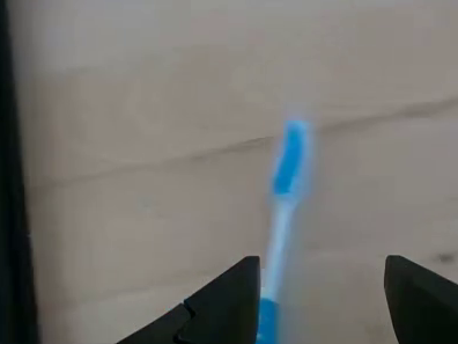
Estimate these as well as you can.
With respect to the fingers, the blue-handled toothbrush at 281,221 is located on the left.
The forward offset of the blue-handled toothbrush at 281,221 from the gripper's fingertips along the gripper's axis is 0.03 m.
